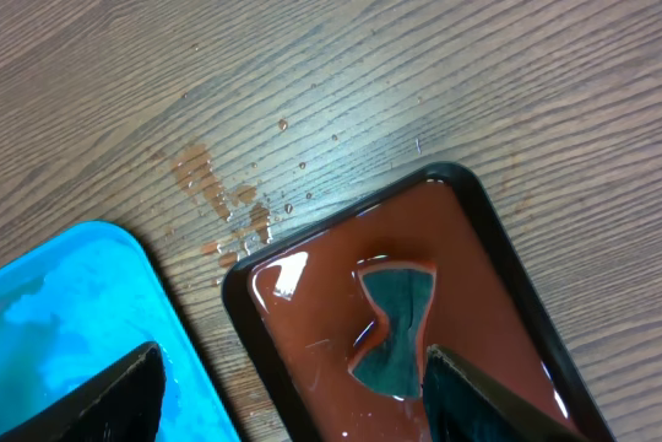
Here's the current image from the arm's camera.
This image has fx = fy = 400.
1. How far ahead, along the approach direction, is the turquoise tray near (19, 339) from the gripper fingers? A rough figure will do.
8 inches
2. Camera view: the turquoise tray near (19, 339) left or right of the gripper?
left
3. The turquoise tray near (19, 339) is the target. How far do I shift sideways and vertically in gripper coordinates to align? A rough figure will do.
10 inches left, 7 inches down
